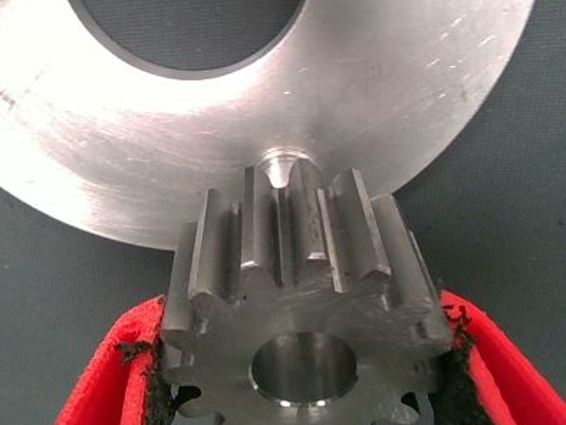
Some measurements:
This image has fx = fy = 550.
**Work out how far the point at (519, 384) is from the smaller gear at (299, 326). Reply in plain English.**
Approximately 2.8 cm.

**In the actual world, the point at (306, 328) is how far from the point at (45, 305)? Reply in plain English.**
Straight line: 10.2 cm.

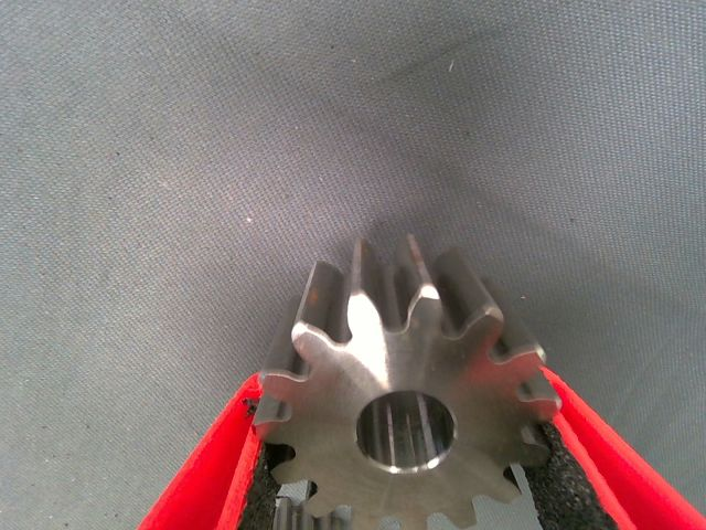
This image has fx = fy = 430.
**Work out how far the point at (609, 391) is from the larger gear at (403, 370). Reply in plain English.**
Approximately 11.7 cm.

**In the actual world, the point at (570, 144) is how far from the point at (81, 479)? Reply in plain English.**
Straight line: 18.0 cm.

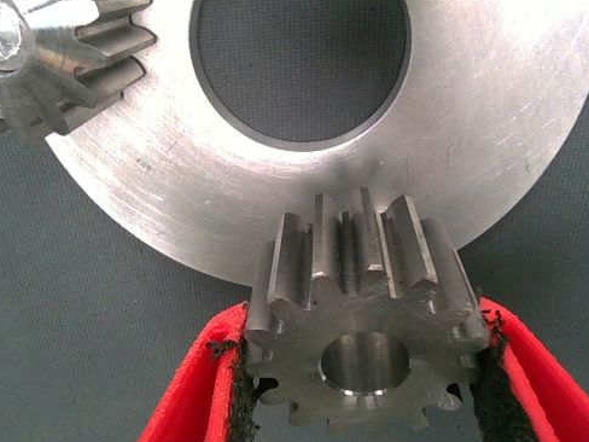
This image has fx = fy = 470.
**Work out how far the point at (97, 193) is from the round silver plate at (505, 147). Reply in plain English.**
Approximately 10.5 cm.

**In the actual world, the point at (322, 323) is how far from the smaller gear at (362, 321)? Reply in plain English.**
Straight line: 0.6 cm.

